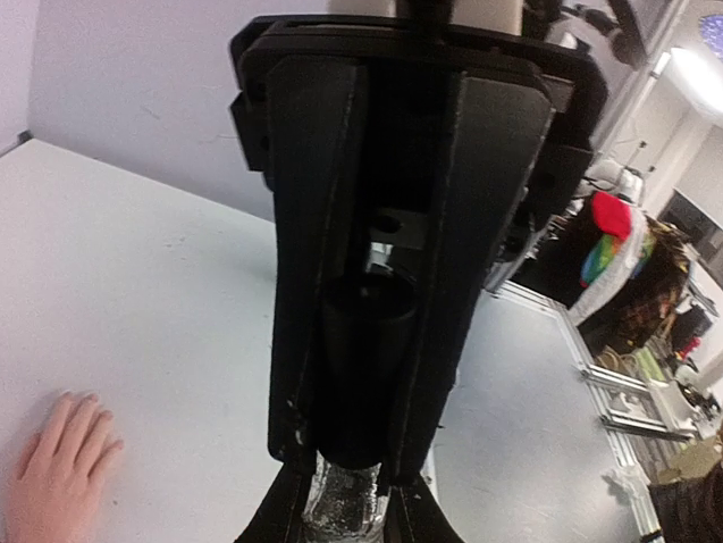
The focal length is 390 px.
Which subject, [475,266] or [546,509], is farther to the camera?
[546,509]

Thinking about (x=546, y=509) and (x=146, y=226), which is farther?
(x=146, y=226)

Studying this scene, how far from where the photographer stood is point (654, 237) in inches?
44.60

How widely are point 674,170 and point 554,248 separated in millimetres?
4314

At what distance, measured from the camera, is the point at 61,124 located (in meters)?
0.564

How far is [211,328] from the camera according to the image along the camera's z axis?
0.447 meters

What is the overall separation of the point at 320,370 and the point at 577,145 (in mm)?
91

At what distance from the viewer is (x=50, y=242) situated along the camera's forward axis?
41.3 centimetres

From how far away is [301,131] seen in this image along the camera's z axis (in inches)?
2.74

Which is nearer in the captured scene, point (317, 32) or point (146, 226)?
point (317, 32)

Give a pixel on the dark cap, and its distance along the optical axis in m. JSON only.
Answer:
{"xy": [368, 364], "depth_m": 0.062}

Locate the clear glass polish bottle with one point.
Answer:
(343, 504)

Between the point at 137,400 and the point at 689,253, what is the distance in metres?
1.623

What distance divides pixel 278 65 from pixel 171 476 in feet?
1.179

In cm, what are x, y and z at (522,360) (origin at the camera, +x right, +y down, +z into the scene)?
(29.9, 16.6, 66.5)

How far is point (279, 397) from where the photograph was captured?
0.067 metres

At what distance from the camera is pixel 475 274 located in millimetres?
64

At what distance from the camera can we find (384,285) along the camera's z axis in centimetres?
6.5

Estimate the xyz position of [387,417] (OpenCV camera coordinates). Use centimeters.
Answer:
(0.5, 2.7, 6.8)
